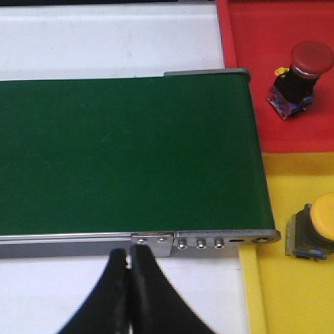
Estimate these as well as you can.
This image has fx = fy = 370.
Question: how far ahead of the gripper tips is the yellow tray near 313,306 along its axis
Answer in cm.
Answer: 16.6 centimeters from the fingertips.

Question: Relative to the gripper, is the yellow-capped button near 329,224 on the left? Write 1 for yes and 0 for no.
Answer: 0

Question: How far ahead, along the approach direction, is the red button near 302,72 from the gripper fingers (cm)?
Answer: Close to 25.8 centimeters.

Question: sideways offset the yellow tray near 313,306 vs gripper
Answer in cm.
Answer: 15.4 centimeters right to line up with the yellow tray near 313,306.

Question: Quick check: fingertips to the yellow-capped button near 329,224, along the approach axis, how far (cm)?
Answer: 14.8 centimeters along the approach axis.

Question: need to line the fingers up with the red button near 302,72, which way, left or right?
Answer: I'd say right.

